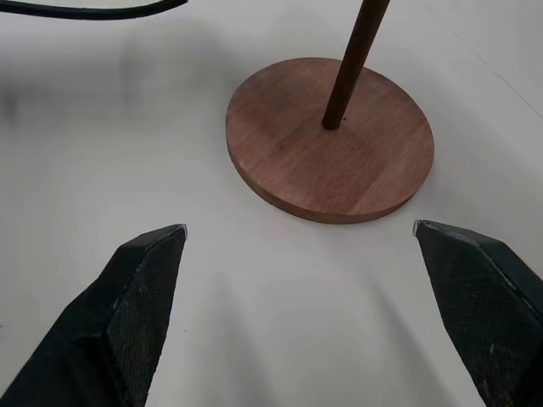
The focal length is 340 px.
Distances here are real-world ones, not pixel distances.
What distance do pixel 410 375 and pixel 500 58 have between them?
0.30 metres

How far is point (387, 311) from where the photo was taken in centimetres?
17.1

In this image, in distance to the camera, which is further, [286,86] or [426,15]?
[426,15]

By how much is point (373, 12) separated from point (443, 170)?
12.2cm

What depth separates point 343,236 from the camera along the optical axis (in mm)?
194

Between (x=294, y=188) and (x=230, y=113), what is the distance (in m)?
0.07

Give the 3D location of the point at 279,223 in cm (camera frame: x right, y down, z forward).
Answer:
(0.7, 1.2, 19.6)

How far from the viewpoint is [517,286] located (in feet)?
0.21

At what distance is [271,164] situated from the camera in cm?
20.5

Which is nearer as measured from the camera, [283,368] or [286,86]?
[283,368]

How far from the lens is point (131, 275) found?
6.7 centimetres

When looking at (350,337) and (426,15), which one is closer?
(350,337)

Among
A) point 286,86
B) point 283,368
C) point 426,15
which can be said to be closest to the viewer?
point 283,368

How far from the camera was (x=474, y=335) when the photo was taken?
2.91 inches

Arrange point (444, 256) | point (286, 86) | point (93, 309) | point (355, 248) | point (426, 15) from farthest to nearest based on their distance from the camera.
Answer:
point (426, 15) → point (286, 86) → point (355, 248) → point (444, 256) → point (93, 309)

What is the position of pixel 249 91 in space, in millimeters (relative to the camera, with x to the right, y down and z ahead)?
(-13, -79, 235)

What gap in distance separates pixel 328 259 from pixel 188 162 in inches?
4.11

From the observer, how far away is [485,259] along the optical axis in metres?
0.07

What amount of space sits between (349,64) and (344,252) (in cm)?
10.4

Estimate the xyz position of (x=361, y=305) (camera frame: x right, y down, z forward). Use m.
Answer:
(0.049, 0.053, 0.172)

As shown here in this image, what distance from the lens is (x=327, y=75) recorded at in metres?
0.25

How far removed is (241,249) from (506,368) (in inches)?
5.28

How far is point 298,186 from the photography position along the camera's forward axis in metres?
0.20
